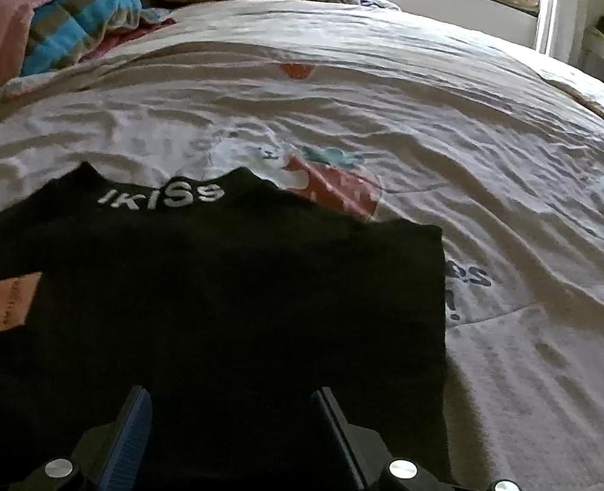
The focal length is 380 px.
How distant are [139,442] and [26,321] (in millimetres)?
130

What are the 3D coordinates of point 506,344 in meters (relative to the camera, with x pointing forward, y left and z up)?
(0.186, -0.120, -0.050)

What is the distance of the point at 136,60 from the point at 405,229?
491mm

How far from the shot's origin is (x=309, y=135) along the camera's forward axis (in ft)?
1.132

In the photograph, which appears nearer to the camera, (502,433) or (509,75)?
(502,433)

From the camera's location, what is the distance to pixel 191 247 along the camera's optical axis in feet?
0.698

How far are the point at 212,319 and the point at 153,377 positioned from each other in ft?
0.135

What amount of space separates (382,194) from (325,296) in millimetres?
122

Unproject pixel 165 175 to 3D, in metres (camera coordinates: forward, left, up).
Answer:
(0.293, 0.111, 0.060)

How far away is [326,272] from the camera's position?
0.200 meters

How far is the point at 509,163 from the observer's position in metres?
0.331

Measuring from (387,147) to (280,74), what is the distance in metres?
0.206

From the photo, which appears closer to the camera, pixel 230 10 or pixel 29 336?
pixel 29 336

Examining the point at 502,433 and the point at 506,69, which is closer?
the point at 502,433

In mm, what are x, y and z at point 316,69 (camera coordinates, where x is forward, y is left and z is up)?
(455, -27, 231)

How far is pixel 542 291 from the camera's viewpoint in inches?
8.47

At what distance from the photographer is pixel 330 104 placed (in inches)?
15.40

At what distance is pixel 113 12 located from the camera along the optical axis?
2.076 feet

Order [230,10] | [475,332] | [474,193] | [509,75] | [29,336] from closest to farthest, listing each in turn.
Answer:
[29,336] → [475,332] → [474,193] → [509,75] → [230,10]

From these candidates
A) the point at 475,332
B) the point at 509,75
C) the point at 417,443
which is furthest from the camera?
the point at 509,75

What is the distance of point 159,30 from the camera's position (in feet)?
2.801

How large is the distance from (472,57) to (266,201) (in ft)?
2.646

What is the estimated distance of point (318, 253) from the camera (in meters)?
0.211
